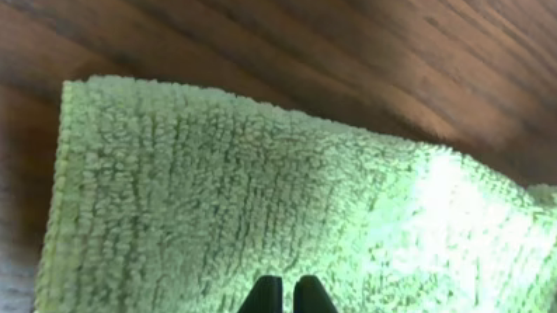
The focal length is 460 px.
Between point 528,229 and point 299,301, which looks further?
point 528,229

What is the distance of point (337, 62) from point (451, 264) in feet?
0.276

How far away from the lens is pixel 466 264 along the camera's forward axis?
0.166 m

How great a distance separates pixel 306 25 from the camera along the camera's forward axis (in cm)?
12.7

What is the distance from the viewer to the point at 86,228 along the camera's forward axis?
0.355 feet

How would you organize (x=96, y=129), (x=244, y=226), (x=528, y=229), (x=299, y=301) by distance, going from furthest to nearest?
(x=528, y=229), (x=244, y=226), (x=96, y=129), (x=299, y=301)

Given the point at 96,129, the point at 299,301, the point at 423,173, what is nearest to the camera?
the point at 299,301

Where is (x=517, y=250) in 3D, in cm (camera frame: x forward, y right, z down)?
(17.3, 9.1, 3.6)

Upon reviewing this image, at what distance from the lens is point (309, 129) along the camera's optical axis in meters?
0.130

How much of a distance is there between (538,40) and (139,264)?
168 mm

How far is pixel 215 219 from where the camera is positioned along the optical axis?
12.2cm

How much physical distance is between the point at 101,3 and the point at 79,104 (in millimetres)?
23

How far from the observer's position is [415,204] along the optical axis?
15.0cm

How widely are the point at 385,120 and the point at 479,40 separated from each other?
0.050m

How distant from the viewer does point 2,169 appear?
0.099 meters

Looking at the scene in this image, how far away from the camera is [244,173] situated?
0.123 meters

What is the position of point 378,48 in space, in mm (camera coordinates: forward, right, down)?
(141, 31, -34)

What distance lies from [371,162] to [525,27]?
9.1 cm

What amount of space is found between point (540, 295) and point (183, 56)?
0.163 m

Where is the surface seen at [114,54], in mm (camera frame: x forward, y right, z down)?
(105, -38, -24)

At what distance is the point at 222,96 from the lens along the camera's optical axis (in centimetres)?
11.8

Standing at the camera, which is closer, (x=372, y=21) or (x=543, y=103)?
(x=372, y=21)

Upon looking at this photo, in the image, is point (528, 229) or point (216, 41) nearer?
point (216, 41)
